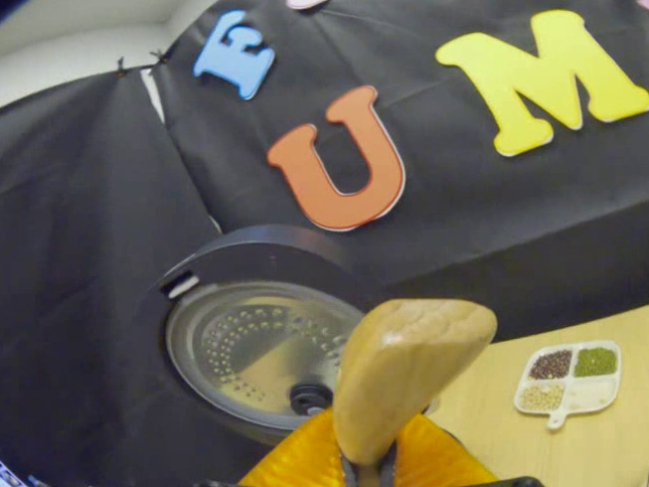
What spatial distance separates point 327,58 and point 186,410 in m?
1.081

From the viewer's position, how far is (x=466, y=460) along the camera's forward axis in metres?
0.075

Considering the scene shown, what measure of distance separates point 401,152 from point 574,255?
0.430 m

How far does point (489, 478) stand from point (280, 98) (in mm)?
864

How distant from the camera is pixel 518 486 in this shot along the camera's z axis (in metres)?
0.050

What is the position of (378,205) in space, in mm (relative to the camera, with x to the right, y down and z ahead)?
(116, -94, 695)

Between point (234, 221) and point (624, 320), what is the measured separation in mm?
972

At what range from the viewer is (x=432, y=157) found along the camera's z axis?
2.019 feet

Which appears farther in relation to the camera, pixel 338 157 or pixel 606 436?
pixel 338 157

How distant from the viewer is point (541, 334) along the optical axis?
51.8 centimetres

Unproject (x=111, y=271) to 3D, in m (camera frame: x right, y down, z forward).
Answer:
(-0.622, 0.070, 0.790)

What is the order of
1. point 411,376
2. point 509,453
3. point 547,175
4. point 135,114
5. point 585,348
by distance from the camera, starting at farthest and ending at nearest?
point 135,114
point 547,175
point 585,348
point 509,453
point 411,376

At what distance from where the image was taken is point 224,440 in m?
0.736

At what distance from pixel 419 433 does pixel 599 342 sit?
530 millimetres

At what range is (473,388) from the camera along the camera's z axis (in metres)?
0.485

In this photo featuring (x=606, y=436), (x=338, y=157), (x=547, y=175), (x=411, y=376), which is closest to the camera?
(x=411, y=376)

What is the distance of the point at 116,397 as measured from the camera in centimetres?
63.1

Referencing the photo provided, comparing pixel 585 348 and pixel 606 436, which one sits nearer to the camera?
pixel 606 436

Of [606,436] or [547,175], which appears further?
[547,175]

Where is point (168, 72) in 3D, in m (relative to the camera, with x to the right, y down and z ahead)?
(-0.557, -0.686, 0.883)

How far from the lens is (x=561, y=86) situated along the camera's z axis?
1.430 ft

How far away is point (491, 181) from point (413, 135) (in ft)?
0.627

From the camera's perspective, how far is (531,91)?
18.78 inches
